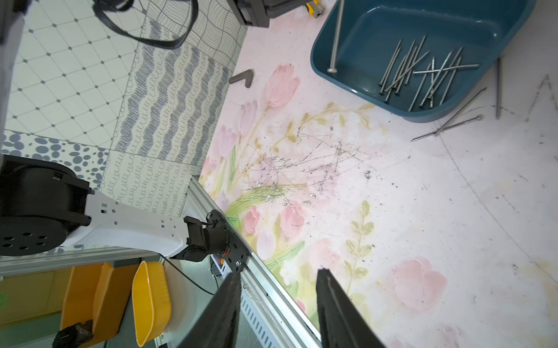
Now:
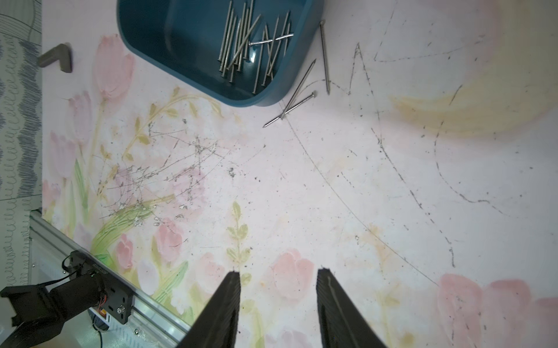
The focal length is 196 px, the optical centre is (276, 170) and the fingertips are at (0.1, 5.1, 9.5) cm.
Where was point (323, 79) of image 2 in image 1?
[493, 105]
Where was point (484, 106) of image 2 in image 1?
out of view
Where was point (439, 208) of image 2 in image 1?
out of view
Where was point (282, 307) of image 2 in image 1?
[397, 313]
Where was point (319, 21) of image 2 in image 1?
[499, 55]
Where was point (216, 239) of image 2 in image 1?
[337, 229]
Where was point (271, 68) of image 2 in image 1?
[432, 92]
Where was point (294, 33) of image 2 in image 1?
[474, 64]
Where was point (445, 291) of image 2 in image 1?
out of view
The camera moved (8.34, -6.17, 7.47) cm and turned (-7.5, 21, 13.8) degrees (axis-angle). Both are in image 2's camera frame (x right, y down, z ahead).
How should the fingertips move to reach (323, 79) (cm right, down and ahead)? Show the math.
Match in image 1: (493, 105)
Lens distortion: small
With the camera's turn undone = (493, 105) rotated by (7.5, -21, -13.8) degrees = (365, 62)
Parallax in x = 365 - 323 = 42 px
Pixels from centre = 365 - 276 = 89 px
Depth = (focal length · move right - pixels from centre · move ahead) / parallax = (196 · 8.34 - 89 · 7.47) / 42 = (1634.64 - 664.83) / 42 = 969.81 / 42 = 23.1 cm
Right of the camera ≈ 5.6 cm
Down from the camera ≈ -10.0 cm
From the fingertips = (right, down, depth) - fingertips = (5.6, -10.0, 23.1) - (0.1, 5.1, 9.5) = (5.5, -15.1, 13.6) cm
Between the fingers? no
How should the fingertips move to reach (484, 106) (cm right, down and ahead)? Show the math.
Match in image 1: out of view, so can't triangulate
Depth ≈ 17.6 cm
Right of the camera ≈ 18.8 cm
Down from the camera ≈ -5.3 cm
From the fingertips = (right, down, depth) - fingertips = (18.8, -5.3, 17.6) - (0.1, 5.1, 9.5) = (18.7, -10.4, 8.1) cm
Between the fingers? no
